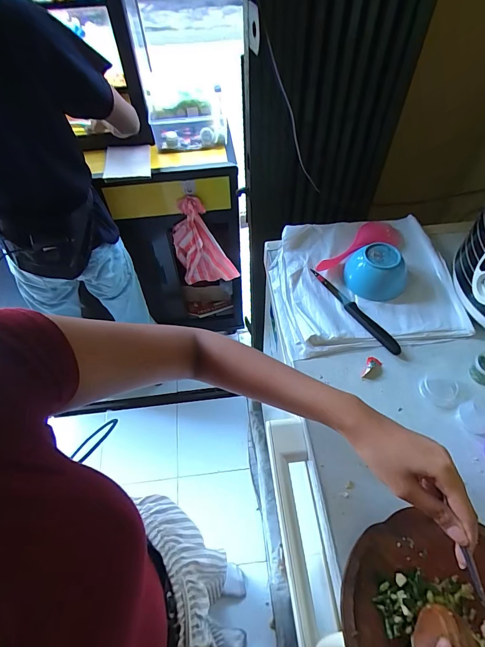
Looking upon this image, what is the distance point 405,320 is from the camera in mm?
538

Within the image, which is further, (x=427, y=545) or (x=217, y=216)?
(x=217, y=216)

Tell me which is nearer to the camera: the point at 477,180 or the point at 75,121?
the point at 477,180

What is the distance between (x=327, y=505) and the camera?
40.4cm

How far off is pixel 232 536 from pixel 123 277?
98.1 centimetres

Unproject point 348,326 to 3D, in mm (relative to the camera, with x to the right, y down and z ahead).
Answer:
(160, 5, 529)

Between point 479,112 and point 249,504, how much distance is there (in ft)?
4.328

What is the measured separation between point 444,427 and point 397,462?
0.175 meters

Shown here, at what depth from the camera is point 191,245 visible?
3.818ft

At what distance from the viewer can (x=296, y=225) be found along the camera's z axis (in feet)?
2.099

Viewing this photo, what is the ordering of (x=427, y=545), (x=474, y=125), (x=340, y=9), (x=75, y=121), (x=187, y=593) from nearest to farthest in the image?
(x=427, y=545) → (x=187, y=593) → (x=340, y=9) → (x=474, y=125) → (x=75, y=121)

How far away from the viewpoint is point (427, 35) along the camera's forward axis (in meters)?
0.538

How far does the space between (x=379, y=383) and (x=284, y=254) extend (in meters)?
0.273

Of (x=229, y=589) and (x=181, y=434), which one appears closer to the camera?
(x=229, y=589)

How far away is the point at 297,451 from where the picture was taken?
1.490 feet

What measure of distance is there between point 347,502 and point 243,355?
0.682 feet

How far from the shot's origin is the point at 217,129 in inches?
42.06

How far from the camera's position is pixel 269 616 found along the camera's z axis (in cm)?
111.4

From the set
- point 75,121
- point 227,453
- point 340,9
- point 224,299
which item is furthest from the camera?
point 224,299

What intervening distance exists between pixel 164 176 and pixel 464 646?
1076mm

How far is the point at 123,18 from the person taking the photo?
3.287 feet

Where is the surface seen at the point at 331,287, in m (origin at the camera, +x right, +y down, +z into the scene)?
(0.147, -0.060, 0.575)

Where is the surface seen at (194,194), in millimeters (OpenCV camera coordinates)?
(-147, -391, 1061)
